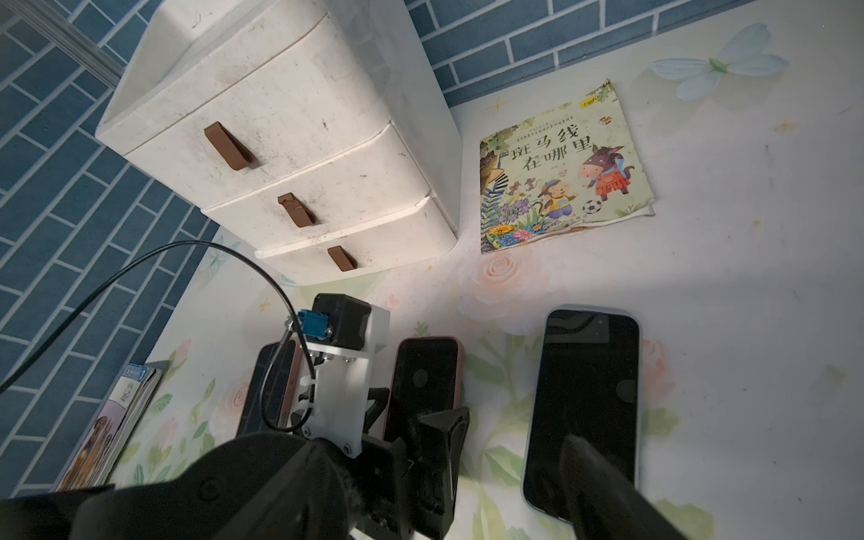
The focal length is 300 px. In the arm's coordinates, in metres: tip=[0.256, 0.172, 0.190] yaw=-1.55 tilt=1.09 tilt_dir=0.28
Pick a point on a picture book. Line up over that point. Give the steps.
Picture book: pixel (560, 164)
Where the gripper would land: (539, 475)
Gap right in the image ≈ 0.075 m
Gap up in the image ≈ 0.296 m
Image right, in the arm's axes = (cos(yaw), sin(yaw)) = (cos(-1.55), sin(-1.55)) = (0.021, -1.000)
Image up, in the arm's axes = (-sin(yaw), cos(yaw)) = (1.000, 0.021)
Move = gap right × image right + gap up × image up = 0.075 × (0.021, -1.000) + 0.296 × (1.000, 0.021) = (0.298, -0.069) m
Goal = tip + move = (0.256, 0.172) + (0.298, -0.069) = (0.554, 0.103) m
Distance to move = √(0.298² + (-0.069)²) = 0.306 m
Lined up before moving (within 0.02 m)? 0.306 ≥ 0.02, so no
